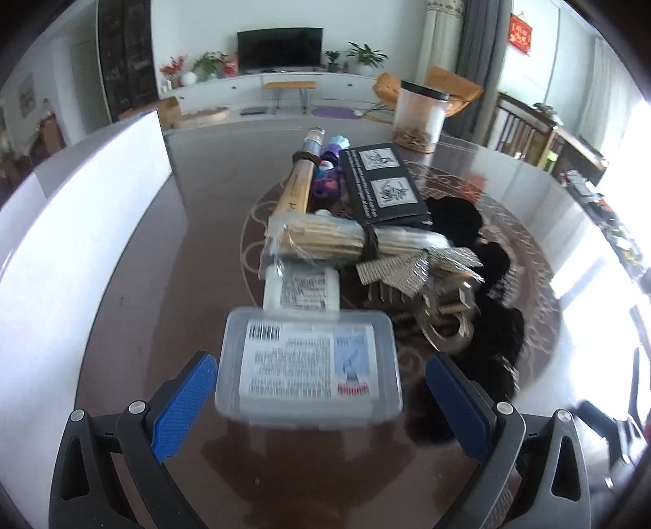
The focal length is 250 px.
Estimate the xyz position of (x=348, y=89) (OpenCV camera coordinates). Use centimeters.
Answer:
(32.0, -207.5, 209.1)

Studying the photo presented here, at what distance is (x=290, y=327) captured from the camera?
132 millimetres

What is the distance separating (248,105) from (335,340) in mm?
2941

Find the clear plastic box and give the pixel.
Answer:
[308,368]

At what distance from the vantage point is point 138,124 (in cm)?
18.0

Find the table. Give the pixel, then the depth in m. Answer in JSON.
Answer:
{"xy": [163, 285], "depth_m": 0.185}

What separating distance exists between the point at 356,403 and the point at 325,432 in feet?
0.127

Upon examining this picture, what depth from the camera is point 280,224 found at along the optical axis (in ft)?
0.559

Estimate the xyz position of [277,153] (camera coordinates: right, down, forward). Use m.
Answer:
(-0.060, -0.189, 0.329)

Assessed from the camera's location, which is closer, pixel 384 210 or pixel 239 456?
pixel 239 456

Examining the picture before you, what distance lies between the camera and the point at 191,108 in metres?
2.081

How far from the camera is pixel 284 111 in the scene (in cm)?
206.7

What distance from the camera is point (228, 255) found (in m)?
0.206

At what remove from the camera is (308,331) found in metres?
0.131

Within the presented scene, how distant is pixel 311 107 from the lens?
217.5 centimetres

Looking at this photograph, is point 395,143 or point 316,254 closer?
point 316,254

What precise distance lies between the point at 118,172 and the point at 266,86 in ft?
8.242

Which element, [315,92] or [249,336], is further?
[315,92]

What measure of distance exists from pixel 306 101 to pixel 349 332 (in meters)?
2.817
